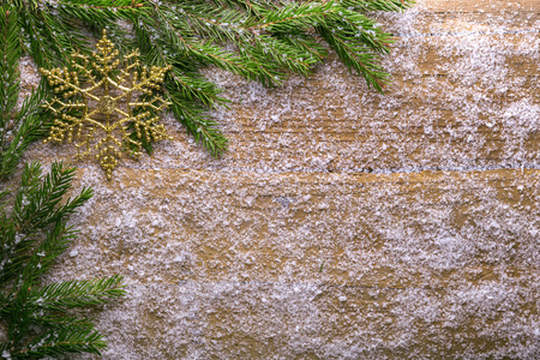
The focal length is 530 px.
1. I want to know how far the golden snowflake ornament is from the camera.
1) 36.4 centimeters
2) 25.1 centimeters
1
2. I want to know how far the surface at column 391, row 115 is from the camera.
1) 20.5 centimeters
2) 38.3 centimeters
2
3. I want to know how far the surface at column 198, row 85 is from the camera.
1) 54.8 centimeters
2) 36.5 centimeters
2
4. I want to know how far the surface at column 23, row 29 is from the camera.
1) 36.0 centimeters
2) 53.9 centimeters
1
